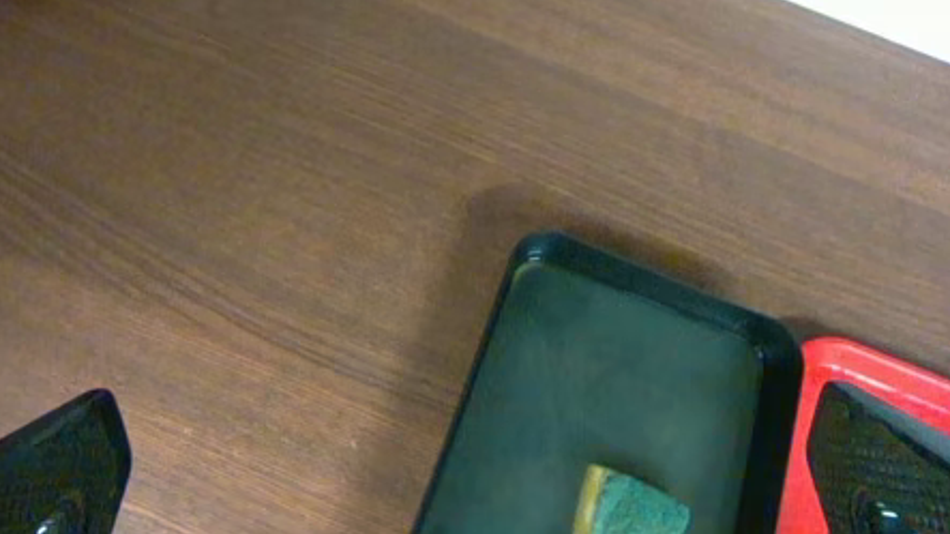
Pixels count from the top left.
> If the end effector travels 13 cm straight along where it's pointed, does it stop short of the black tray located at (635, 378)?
Yes.
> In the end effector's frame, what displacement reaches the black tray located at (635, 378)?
Right 10.0 cm, down 23.2 cm and forward 26.7 cm.
